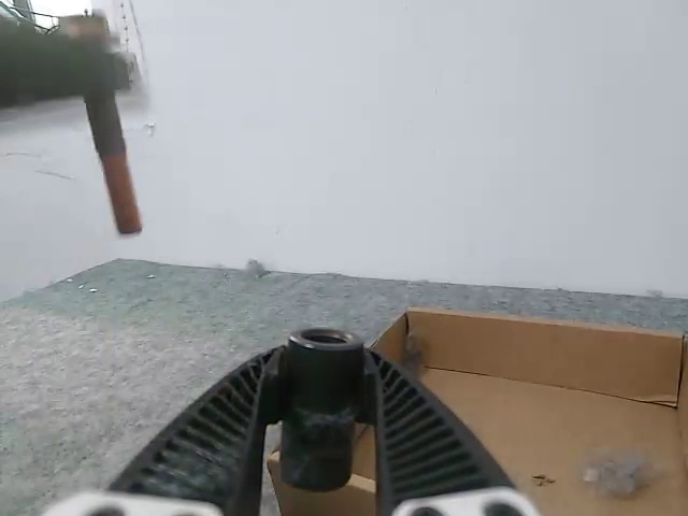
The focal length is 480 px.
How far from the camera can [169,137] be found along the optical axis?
560 mm

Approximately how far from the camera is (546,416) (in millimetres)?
261

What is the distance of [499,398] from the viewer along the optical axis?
0.282m

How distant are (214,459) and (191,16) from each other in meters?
0.515

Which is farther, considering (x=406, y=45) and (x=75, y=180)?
(x=75, y=180)

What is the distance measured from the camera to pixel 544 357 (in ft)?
0.926

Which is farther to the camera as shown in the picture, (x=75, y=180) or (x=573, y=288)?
(x=75, y=180)

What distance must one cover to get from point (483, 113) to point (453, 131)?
0.093 feet

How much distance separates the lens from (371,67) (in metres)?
0.426

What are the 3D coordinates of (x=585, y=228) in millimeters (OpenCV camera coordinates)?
(185, -24, 390)

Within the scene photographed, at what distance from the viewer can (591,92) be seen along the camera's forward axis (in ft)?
1.172

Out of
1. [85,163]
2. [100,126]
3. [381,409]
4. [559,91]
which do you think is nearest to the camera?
[381,409]

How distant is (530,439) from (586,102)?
0.251 m

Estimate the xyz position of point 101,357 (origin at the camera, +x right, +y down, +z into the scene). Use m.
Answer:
(-0.204, 0.079, 0.392)

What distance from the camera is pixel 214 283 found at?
1.763ft

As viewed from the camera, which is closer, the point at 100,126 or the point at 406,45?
the point at 100,126

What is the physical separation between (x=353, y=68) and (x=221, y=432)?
0.400 m

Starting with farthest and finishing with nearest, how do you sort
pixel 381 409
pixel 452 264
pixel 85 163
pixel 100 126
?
pixel 85 163
pixel 452 264
pixel 100 126
pixel 381 409

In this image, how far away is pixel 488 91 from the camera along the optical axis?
38.9cm

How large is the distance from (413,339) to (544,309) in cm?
13.2

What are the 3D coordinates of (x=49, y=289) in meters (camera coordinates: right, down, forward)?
(-0.365, 0.037, 0.583)

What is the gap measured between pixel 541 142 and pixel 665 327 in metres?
0.162

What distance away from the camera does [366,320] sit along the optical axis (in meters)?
0.401
